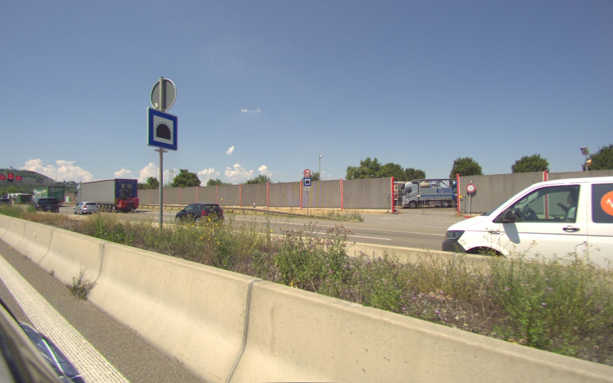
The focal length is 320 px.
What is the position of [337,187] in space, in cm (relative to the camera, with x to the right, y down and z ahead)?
(402, -27, 3531)

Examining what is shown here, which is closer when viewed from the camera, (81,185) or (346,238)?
(346,238)

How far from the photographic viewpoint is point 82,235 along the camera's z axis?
25.8 ft

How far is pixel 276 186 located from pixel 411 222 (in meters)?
21.6

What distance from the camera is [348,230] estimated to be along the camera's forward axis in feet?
56.8

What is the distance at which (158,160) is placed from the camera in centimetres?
726

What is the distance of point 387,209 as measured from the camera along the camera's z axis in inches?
1237

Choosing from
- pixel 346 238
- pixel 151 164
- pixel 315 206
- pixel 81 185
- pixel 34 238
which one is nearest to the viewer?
pixel 151 164

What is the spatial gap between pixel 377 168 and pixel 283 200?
1632cm

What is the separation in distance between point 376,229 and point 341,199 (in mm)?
16841

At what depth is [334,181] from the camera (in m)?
35.7

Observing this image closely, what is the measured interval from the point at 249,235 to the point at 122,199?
29.2m

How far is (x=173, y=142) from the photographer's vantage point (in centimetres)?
760

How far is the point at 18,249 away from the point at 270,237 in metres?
8.00

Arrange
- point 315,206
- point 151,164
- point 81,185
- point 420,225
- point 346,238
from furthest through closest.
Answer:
point 81,185
point 315,206
point 420,225
point 346,238
point 151,164

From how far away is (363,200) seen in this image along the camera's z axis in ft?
109

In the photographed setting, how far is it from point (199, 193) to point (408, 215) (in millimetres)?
37271

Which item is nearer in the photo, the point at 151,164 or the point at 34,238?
the point at 151,164

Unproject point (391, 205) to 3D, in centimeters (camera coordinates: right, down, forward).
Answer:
(879, 144, 3120)

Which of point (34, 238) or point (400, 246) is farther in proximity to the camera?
point (400, 246)

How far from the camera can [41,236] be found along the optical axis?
766 cm

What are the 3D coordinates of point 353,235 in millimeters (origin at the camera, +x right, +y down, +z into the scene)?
(2395, 2034, 14756)

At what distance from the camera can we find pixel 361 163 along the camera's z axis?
48802 millimetres
